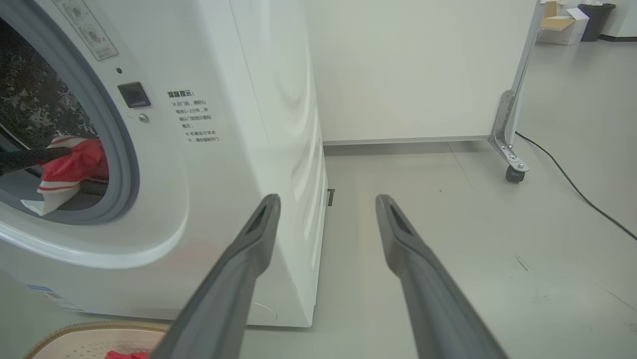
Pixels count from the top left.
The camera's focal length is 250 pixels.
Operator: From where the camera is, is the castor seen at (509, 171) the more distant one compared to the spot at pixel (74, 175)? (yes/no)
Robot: Yes.
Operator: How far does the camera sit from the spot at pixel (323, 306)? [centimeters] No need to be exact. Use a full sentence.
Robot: The range from the camera to the spot at pixel (323, 306) is 55 centimeters.
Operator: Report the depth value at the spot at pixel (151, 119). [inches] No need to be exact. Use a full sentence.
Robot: The range from the camera to the spot at pixel (151, 119) is 9 inches.
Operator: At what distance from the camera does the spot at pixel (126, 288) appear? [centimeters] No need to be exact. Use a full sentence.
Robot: The distance between the lens and the spot at pixel (126, 288) is 43 centimeters.
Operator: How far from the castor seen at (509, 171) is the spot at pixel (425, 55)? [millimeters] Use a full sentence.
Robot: Between the spot at pixel (425, 55) and the castor seen at (509, 171), the distance is 466 millimeters.
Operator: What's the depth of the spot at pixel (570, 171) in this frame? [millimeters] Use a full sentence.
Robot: From the viewpoint of this photo, the spot at pixel (570, 171) is 781 millimeters away.
